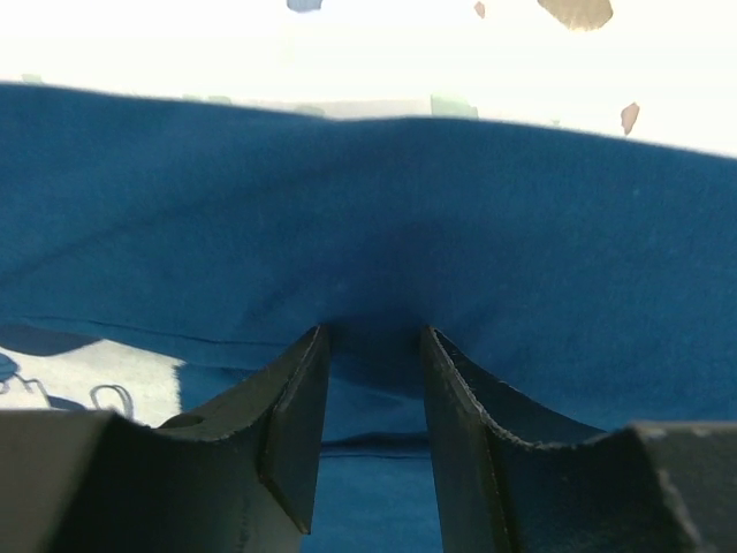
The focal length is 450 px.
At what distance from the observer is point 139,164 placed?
0.428 ft

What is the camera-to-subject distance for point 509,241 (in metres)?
0.136

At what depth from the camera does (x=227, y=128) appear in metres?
0.126

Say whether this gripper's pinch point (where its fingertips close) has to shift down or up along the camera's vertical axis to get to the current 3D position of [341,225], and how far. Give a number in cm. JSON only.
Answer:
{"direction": "up", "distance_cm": 3.5}

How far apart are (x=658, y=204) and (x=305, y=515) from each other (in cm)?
12.7

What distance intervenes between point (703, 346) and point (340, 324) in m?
0.120

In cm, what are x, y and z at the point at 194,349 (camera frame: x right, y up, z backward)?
(-6.3, -2.3, -15.5)

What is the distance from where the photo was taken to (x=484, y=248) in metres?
0.138

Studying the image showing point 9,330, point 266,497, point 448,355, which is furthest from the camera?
point 9,330

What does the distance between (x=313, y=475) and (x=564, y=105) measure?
0.122m

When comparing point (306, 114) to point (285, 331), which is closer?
point (306, 114)

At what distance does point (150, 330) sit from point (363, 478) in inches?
3.90

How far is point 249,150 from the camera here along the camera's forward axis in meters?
0.126

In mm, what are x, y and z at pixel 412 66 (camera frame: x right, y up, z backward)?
(10, 61, -127)

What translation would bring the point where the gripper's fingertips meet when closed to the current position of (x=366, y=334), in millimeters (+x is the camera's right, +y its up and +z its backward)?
(-2, 1, -1)

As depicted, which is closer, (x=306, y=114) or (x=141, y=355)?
(x=306, y=114)

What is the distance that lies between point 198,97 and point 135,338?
0.281ft

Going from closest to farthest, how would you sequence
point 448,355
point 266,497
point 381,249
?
1. point 266,497
2. point 448,355
3. point 381,249

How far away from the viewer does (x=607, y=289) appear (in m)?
0.144

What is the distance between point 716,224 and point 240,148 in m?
0.140

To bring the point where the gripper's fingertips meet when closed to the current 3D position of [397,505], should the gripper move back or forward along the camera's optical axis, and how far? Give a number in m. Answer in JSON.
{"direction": "forward", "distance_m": 0.037}

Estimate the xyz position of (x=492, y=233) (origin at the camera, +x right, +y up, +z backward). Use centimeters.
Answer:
(3.4, 1.5, -13.5)

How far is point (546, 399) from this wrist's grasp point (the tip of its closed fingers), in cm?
6.5

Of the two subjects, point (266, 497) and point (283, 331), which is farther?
point (283, 331)

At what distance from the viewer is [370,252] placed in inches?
5.49

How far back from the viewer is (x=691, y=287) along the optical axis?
141 millimetres

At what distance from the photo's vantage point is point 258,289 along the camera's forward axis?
0.476 feet
